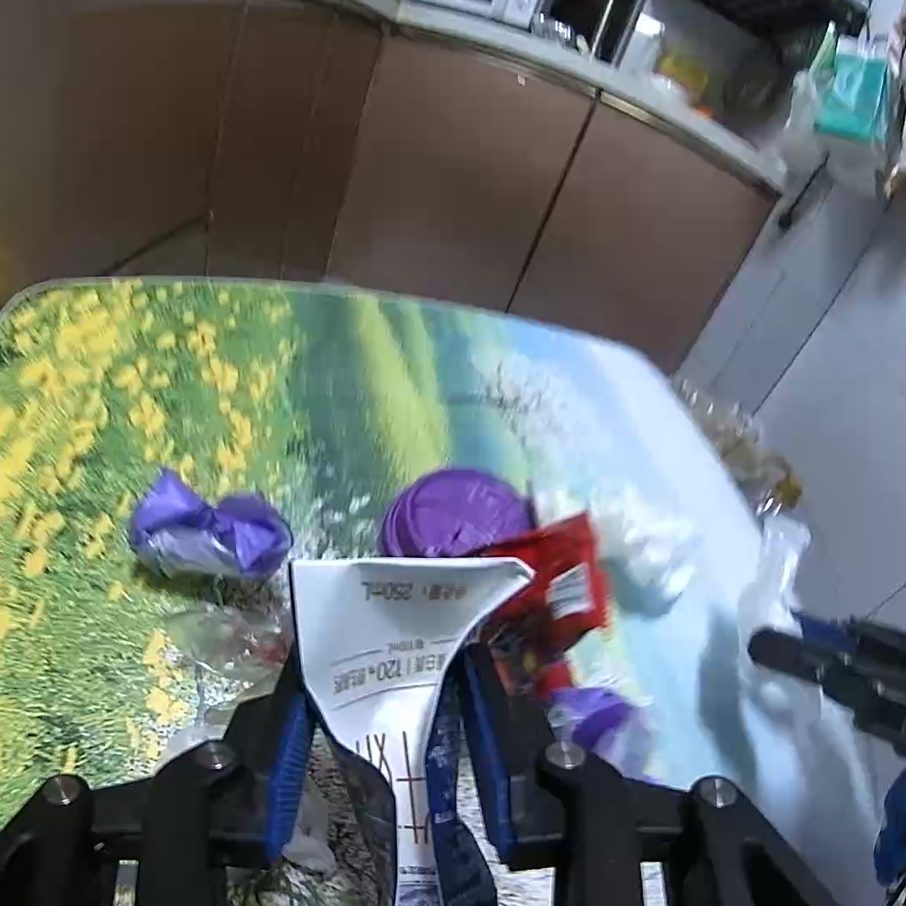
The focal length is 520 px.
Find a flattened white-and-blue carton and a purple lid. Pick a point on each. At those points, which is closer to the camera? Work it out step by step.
Flattened white-and-blue carton: pixel (391, 713), depth ≈ 9.8 cm
Purple lid: pixel (455, 514), depth ≈ 24.1 cm
Comparison: 9.8 < 24.1
Closer to the camera: flattened white-and-blue carton
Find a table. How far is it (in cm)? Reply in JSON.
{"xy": [61, 425], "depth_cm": 23.8}
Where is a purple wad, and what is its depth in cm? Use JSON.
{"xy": [209, 531], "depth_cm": 18.9}
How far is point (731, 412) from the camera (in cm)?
94.2
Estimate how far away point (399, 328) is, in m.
0.372
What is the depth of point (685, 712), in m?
0.223
